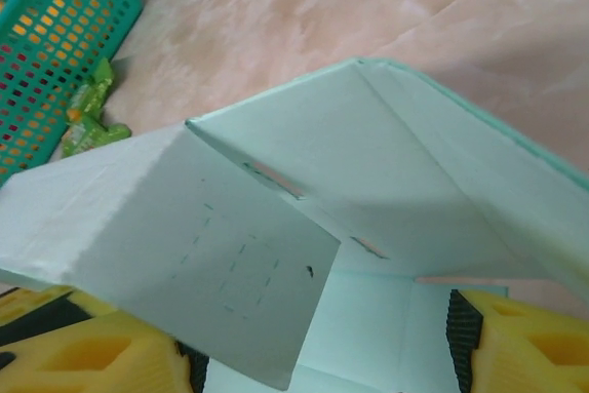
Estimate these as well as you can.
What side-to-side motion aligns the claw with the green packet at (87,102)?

Left: 239 millimetres

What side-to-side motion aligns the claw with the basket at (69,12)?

Left: 257 millimetres

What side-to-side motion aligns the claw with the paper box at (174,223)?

Left: 31 millimetres

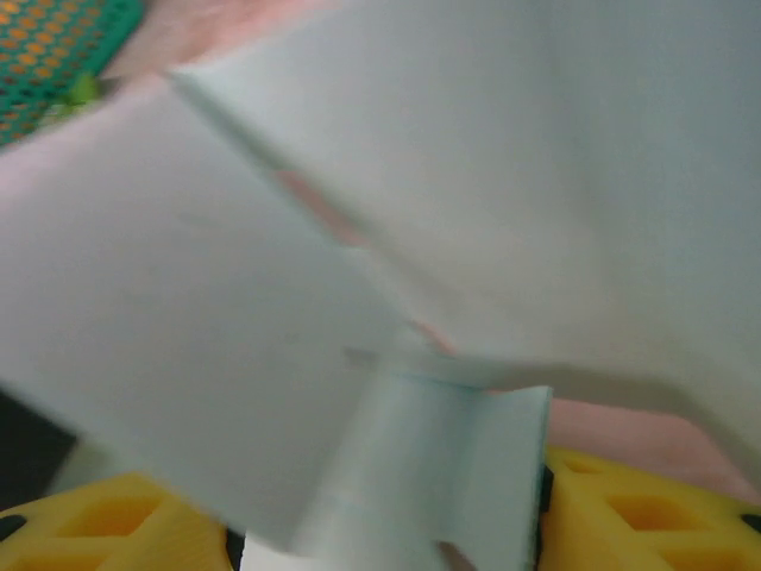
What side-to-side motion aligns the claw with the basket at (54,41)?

Left: 254 millimetres

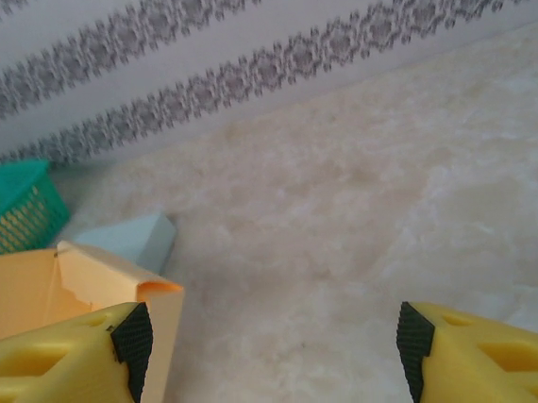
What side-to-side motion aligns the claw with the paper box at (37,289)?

Left: 167 millimetres

